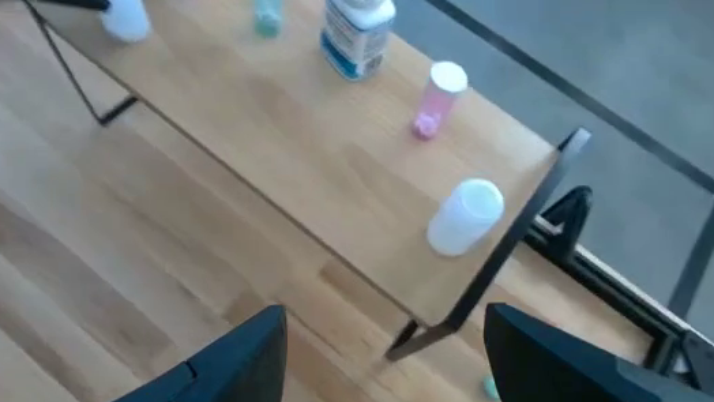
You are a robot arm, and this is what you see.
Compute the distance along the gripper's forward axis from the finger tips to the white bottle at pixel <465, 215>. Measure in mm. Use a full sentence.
The forward offset of the white bottle at pixel <465, 215> from the gripper's fingertips along the approach axis is 160 millimeters.
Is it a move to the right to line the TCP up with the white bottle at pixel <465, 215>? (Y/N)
Y
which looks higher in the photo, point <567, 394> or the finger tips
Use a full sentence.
The finger tips are higher in the photo.
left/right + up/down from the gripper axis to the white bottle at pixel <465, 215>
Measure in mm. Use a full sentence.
The in-plane displacement from the gripper axis to the white bottle at pixel <465, 215> amounts to 57 millimeters right and 21 millimeters down.
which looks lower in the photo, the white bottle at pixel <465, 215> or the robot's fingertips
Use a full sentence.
In the photo, the robot's fingertips appear lower than the white bottle at pixel <465, 215>.
